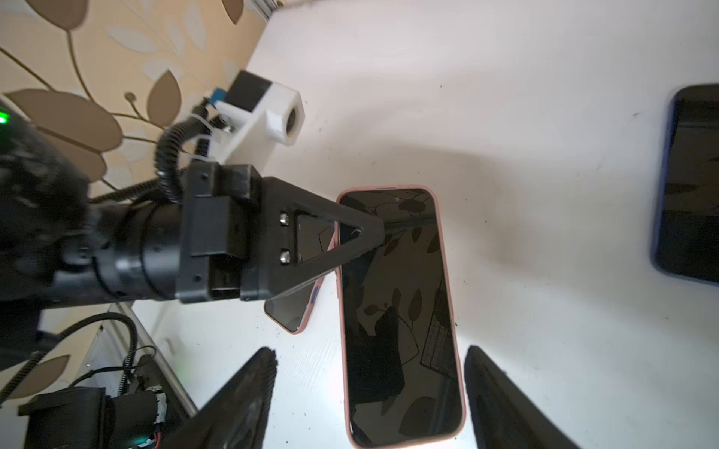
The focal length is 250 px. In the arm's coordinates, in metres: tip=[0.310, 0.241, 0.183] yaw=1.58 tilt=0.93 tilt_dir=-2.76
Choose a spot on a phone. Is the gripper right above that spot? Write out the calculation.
Phone: at (401, 311)
Where the gripper would land: (417, 347)
Error right in the image ≈ -0.007 m
Error up in the image ≈ 0.020 m
Image right, in the arm's axes = (cos(yaw), sin(yaw)) = (cos(1.58), sin(1.58)) = (-0.009, 1.000)
Image up, in the arm's axes = (-sin(yaw), cos(yaw)) = (-1.000, -0.009)
Move = error right · image right + error up · image up = -0.007 · (-0.009, 1.000) + 0.020 · (-1.000, -0.009) = (-0.020, -0.007) m
New position = tip + move = (0.310, 0.241) + (-0.020, -0.007) = (0.290, 0.234) m
Distance to move = √((-0.020)² + (-0.007)²) = 0.021 m
Lined up (within 0.02 m)? 0.021 ≥ 0.02, so no
